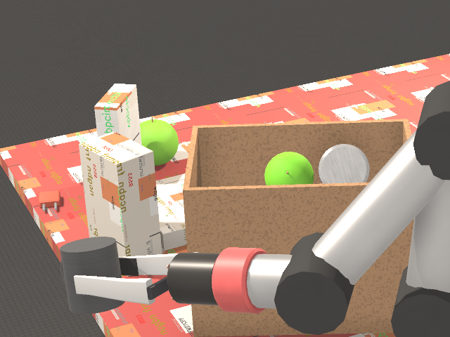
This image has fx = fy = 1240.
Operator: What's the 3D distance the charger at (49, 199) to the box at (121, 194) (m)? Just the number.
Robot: 0.30
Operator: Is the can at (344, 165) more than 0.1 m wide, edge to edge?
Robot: No
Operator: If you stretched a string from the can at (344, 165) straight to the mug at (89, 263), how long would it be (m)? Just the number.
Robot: 0.37
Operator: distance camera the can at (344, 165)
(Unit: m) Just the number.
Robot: 1.61
